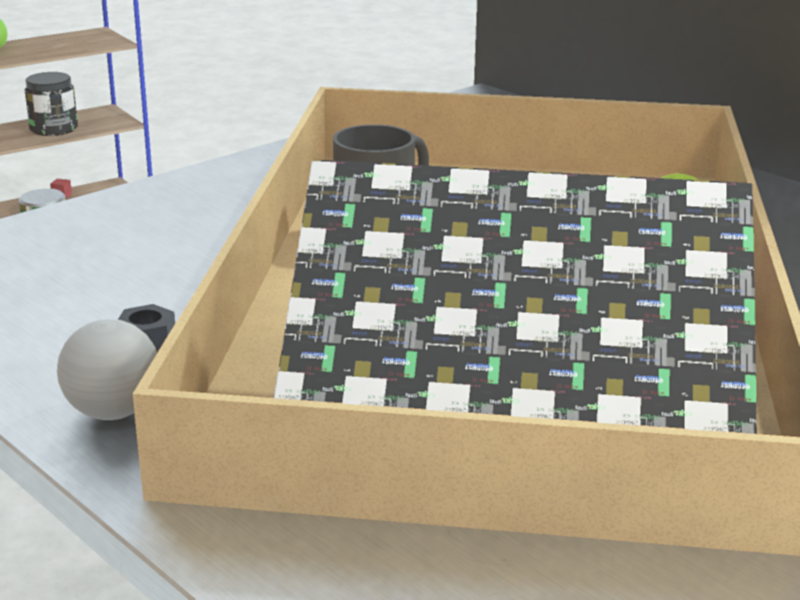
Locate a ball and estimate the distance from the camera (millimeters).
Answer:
(104, 367), 816 millimeters

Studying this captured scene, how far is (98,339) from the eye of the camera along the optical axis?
32.39 inches

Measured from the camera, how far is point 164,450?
0.756m

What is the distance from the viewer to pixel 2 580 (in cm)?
171.2

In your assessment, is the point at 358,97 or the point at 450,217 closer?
the point at 450,217

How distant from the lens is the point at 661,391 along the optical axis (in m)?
0.765

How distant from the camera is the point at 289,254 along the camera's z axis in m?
1.088

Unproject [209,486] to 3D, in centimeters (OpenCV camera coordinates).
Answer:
(-11.4, 11.1, 76.4)

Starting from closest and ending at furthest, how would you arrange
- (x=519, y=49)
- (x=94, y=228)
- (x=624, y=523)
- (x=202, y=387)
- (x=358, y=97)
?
(x=624, y=523) < (x=202, y=387) < (x=94, y=228) < (x=358, y=97) < (x=519, y=49)

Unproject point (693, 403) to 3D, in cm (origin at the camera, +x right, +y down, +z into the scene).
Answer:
(17.4, 6.1, 76.0)

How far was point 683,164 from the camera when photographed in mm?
1255

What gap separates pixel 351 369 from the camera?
785 millimetres

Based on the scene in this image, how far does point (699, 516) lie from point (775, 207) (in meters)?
0.546

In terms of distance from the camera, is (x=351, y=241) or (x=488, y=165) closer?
(x=351, y=241)

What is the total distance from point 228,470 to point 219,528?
1.34 inches

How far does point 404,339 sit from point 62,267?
399 mm

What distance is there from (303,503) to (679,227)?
0.293 m

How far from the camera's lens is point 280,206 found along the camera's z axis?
108.8 cm
